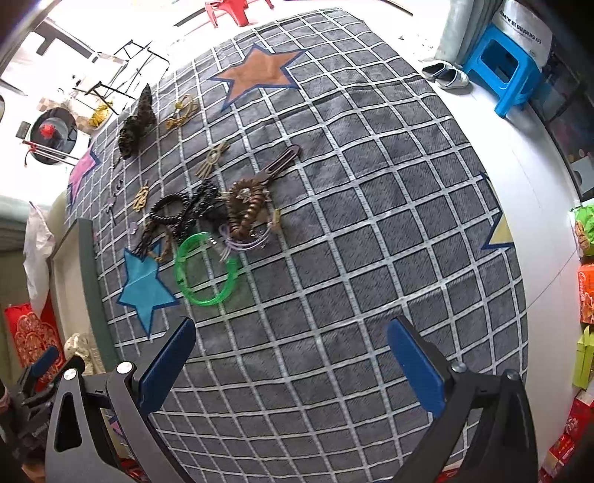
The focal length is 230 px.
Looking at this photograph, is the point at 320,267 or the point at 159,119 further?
the point at 159,119

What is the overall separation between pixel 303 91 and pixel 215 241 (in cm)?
20.7

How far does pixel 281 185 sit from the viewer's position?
224 millimetres

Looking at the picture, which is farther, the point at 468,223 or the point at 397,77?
the point at 397,77

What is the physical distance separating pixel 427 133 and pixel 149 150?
15.05 inches

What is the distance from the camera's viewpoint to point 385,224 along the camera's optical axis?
198mm

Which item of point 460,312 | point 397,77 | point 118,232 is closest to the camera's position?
point 460,312

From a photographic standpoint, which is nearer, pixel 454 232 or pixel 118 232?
pixel 454 232

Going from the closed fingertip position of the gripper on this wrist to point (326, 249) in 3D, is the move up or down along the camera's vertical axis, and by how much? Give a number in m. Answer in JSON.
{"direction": "up", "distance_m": 0.040}

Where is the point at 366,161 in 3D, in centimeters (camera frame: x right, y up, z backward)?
(7.5, 9.1, -20.5)

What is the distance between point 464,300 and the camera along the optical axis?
173 millimetres

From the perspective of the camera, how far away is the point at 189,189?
25.3cm

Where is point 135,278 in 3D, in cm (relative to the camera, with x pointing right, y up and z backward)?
(-21.8, -3.5, -26.5)

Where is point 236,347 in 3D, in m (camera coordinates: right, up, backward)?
(-0.057, -0.099, -0.222)

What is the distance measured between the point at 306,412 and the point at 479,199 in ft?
0.955

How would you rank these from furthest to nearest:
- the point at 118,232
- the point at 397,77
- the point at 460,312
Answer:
the point at 118,232, the point at 397,77, the point at 460,312

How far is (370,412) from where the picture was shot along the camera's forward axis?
18.5 centimetres

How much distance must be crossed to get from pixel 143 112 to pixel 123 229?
0.183 meters

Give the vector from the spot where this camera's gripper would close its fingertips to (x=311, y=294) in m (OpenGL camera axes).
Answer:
(0.018, -0.001, -0.079)

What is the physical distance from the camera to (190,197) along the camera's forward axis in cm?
25.2

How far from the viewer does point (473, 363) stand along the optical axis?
16.2 cm

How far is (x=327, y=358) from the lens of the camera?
0.200m

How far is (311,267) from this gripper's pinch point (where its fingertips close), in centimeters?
8.7

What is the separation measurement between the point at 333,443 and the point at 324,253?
21.6cm

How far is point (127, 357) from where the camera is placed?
10.32 inches

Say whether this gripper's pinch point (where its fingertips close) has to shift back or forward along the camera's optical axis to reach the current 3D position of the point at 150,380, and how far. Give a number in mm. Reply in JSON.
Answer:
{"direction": "back", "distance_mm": 65}

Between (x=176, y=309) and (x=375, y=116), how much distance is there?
0.318 m
